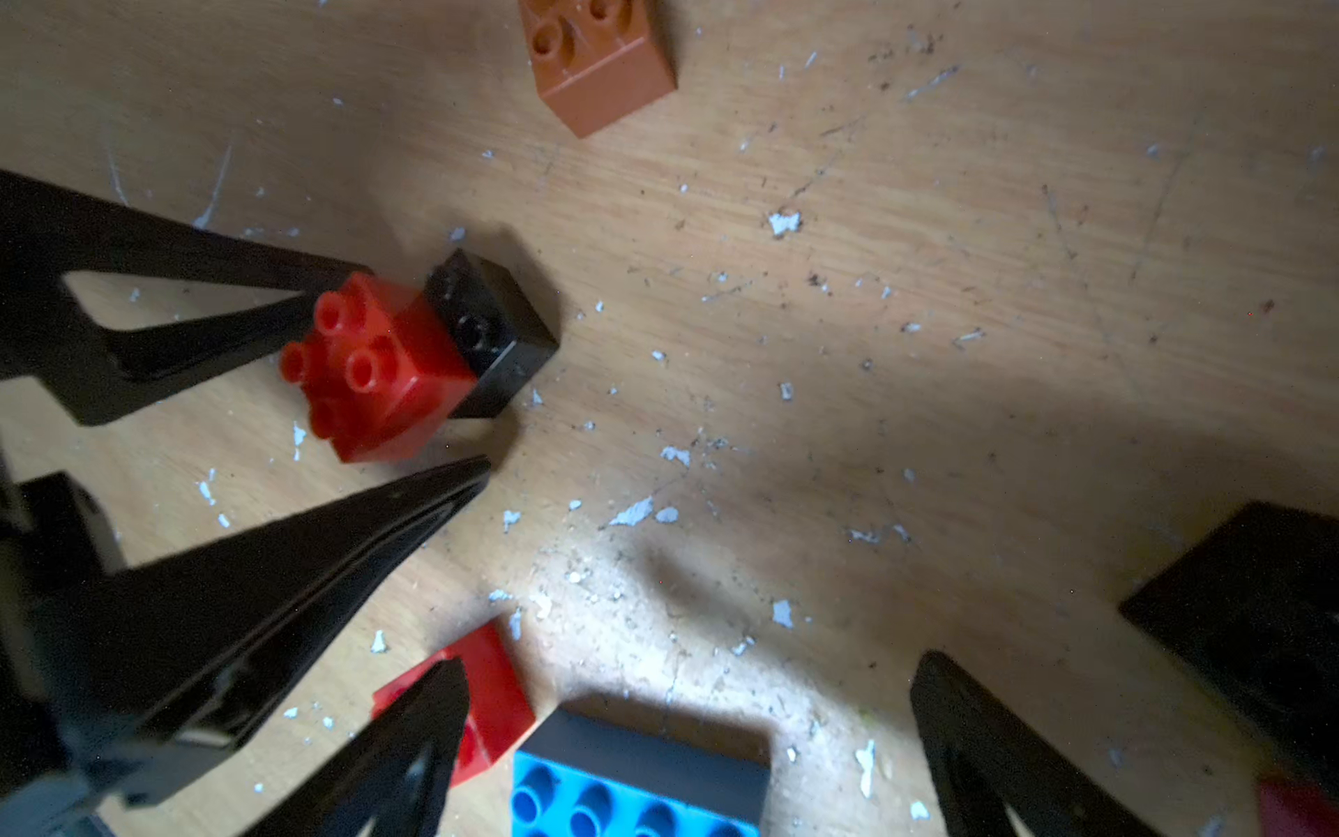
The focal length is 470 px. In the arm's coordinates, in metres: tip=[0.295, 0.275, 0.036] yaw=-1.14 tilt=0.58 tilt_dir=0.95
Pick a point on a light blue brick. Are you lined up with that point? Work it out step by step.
Light blue brick: at (602, 780)
Where the gripper would land: (714, 625)
Error right in the picture ≈ -0.023 m
Error up in the picture ≈ -0.031 m
Picture right, in the arm's axes = (cos(yaw), sin(yaw)) = (cos(-1.14), sin(-1.14)) = (0.418, -0.909)
Picture up, in the arm's axes = (-sin(yaw), cos(yaw)) = (0.909, 0.418)
Move = error right × picture right + error up × picture up = -0.023 × (0.418, -0.909) + (-0.031) × (0.909, 0.418) = (-0.038, 0.008) m
Target = tip + move = (0.295, 0.275) + (-0.038, 0.008) = (0.257, 0.283) m
Distance to move = √((-0.038)² + 0.008²) = 0.039 m
Lined up (within 0.02 m)? 0.039 ≥ 0.02, so no
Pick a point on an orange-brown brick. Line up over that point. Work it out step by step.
Orange-brown brick: at (597, 50)
Where the gripper would land: (714, 625)
Error right in the picture ≈ -0.025 m
Error up in the picture ≈ 0.133 m
Picture right, in the arm's axes = (cos(yaw), sin(yaw)) = (cos(-1.14), sin(-1.14)) = (0.418, -0.909)
Picture up, in the arm's axes = (-sin(yaw), cos(yaw)) = (0.909, 0.418)
Move = error right × picture right + error up × picture up = -0.025 × (0.418, -0.909) + 0.133 × (0.909, 0.418) = (0.110, 0.078) m
Target = tip + move = (0.295, 0.275) + (0.110, 0.078) = (0.405, 0.353) m
Distance to move = √(0.110² + 0.078²) = 0.135 m
Lined up before moving (within 0.02 m)? 0.135 ≥ 0.02, so no
